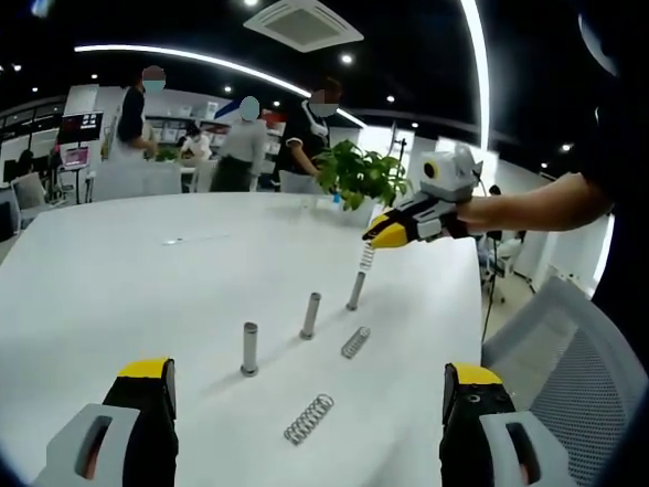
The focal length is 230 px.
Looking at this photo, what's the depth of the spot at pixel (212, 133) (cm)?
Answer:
396.6 centimetres.
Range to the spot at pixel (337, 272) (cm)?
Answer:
45.5 centimetres.
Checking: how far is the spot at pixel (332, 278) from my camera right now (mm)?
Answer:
422 millimetres.
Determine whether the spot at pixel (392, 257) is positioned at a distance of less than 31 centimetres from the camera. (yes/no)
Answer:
No.
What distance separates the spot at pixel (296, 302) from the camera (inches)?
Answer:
12.8 inches.
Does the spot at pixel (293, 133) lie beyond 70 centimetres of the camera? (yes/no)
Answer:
Yes.
